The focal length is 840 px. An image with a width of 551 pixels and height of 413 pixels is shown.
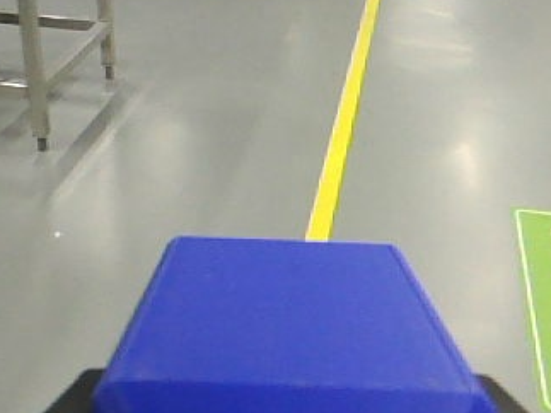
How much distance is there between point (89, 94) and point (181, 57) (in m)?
0.449

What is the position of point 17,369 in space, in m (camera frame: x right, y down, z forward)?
(-0.478, 0.304, 1.592)

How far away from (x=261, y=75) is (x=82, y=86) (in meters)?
0.599

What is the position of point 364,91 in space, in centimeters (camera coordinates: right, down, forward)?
(30.0, -38.7, 286.0)

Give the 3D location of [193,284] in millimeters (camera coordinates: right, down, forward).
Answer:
(-12, 12, 126)

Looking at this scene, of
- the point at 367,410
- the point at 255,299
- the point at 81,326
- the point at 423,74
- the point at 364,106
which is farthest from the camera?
the point at 423,74

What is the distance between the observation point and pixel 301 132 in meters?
2.551

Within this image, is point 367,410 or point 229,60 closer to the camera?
point 367,410

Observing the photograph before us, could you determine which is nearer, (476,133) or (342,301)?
(342,301)

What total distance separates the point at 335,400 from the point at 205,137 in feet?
7.949

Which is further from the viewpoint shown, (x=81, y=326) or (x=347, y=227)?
(x=347, y=227)

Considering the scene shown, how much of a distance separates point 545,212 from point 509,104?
709 mm

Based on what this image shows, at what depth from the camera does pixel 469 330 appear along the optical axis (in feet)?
5.752

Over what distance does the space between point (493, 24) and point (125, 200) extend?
202.9cm

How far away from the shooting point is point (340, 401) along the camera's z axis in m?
0.095

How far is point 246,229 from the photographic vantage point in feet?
6.736

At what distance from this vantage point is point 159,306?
11.5 cm

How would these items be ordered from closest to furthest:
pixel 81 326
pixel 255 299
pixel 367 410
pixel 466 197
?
pixel 367 410, pixel 255 299, pixel 81 326, pixel 466 197

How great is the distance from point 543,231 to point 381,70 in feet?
3.656

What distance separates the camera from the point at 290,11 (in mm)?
3595

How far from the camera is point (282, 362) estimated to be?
10.3cm

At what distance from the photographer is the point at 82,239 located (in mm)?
1990

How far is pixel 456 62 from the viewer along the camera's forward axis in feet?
10.306
